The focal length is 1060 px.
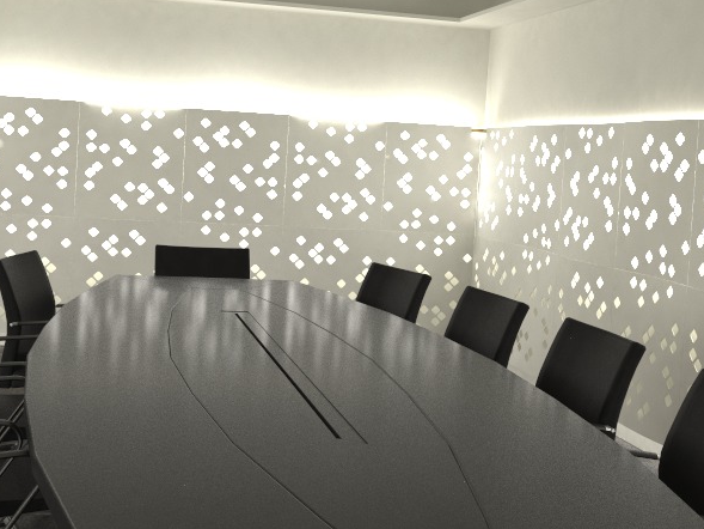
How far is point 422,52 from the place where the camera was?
6.43 meters

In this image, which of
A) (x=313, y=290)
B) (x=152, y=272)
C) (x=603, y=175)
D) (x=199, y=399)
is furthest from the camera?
(x=152, y=272)

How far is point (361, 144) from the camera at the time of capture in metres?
6.27

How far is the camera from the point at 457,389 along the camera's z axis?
2.51 metres

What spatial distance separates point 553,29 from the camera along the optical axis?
18.4 ft

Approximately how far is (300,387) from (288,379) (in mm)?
129

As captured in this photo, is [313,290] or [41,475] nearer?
[41,475]

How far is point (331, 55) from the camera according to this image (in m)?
6.30

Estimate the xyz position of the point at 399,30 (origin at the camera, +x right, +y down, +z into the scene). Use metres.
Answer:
(0.29, -1.42, 6.38)

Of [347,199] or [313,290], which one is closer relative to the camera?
[313,290]

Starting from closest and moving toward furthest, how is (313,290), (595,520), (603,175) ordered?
1. (595,520)
2. (313,290)
3. (603,175)

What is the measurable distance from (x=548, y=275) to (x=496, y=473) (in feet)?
12.2

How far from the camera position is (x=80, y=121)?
19.2 ft

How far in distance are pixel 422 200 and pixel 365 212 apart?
37cm

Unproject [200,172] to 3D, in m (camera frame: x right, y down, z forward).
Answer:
(-0.89, -0.54, 6.19)

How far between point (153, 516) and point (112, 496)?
0.11 meters

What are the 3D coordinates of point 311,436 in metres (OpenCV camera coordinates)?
(-0.08, 0.32, 2.01)

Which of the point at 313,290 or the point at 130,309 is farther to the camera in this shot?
the point at 313,290

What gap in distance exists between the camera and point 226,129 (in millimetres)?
6203

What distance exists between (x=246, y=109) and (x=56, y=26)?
1.18 metres

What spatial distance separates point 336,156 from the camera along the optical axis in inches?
246

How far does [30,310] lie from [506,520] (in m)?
2.67

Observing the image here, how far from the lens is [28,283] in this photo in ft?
12.8
